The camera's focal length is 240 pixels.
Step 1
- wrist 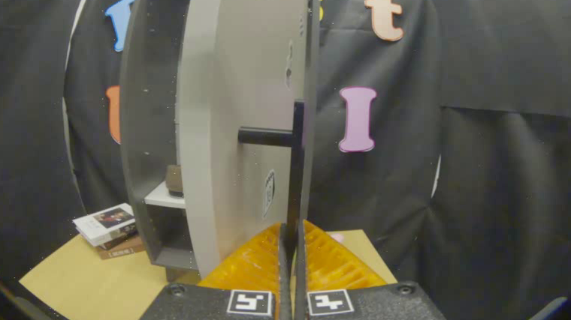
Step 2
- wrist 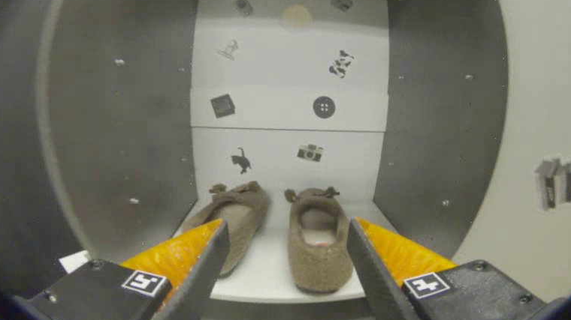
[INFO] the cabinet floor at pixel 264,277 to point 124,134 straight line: 23.6cm.
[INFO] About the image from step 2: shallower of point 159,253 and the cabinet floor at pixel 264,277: Point 159,253.
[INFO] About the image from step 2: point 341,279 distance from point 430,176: 18.4cm.
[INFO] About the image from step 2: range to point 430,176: 27.6cm.
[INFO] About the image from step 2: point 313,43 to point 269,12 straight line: 10.4cm.
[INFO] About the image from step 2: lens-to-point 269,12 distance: 35.2cm.
